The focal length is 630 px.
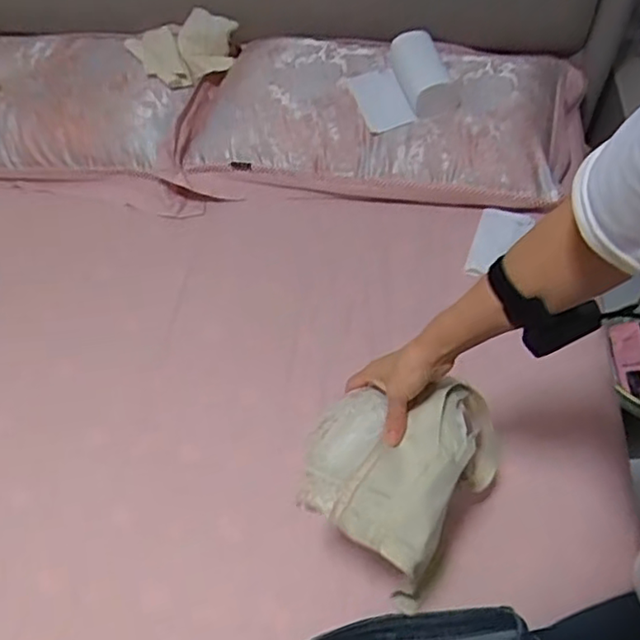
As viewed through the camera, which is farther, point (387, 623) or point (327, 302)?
point (327, 302)

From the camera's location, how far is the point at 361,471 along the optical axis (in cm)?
64.7

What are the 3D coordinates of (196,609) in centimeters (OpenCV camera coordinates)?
(-15.8, 37.1, 81.3)

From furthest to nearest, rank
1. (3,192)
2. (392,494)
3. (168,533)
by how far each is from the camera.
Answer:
(3,192)
(168,533)
(392,494)

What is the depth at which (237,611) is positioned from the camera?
0.809m

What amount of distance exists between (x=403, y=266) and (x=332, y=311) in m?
0.149

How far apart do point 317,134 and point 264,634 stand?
82.0cm

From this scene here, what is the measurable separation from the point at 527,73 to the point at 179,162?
2.187 ft

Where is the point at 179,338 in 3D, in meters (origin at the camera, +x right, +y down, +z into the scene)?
(-0.236, 0.031, 1.066)

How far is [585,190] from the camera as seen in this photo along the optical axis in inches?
16.73

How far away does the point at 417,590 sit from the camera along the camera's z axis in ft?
2.531

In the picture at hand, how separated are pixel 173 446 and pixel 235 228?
42.1 cm

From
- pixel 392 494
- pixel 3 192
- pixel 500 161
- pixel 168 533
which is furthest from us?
pixel 3 192

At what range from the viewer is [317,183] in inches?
45.93

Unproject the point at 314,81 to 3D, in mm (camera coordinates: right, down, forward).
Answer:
(-10, -450, 1196)

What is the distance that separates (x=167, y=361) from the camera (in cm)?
104.3

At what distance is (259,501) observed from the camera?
2.883 feet

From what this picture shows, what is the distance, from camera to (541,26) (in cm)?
119.9

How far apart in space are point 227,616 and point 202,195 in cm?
71.0

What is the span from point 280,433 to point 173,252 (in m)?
0.399

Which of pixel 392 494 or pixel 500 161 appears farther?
pixel 500 161

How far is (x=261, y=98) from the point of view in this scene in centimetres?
119.0
